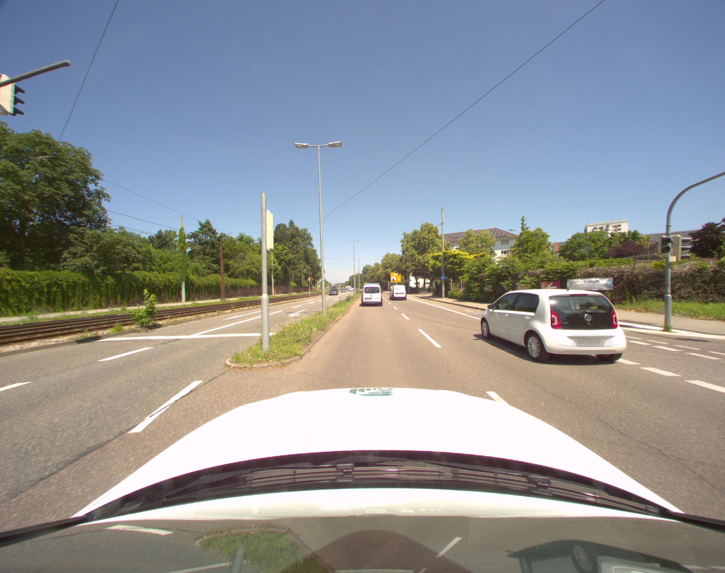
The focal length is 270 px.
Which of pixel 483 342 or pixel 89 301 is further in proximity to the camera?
pixel 89 301

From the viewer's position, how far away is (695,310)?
11267mm

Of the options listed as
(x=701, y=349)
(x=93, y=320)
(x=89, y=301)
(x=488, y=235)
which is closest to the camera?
(x=701, y=349)

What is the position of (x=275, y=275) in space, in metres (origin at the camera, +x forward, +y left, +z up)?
(66.34, 22.61, 2.28)

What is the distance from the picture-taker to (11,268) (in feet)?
68.2

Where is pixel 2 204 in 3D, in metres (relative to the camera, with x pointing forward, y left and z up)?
(17.87, 24.05, 5.19)

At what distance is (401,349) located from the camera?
6770mm

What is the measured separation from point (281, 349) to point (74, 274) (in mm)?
25521

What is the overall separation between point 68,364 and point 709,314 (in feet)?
68.1

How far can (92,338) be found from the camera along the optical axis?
9390 millimetres

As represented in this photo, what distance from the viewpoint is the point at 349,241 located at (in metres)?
41.8

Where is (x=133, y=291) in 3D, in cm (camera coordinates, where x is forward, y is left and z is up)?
(2606, 2249, -63)

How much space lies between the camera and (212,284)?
128ft

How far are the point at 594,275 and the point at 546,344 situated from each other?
1509cm

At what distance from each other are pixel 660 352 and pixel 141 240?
41.5 meters

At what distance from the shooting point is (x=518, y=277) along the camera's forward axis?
20300 mm

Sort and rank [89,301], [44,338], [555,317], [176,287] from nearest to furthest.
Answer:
[555,317]
[44,338]
[89,301]
[176,287]

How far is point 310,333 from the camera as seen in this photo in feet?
25.6

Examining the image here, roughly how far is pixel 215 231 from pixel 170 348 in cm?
7068

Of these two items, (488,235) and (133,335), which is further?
(488,235)

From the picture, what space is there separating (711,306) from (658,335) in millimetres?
5874

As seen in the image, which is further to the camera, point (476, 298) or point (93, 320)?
point (476, 298)

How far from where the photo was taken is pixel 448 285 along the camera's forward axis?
33.0m
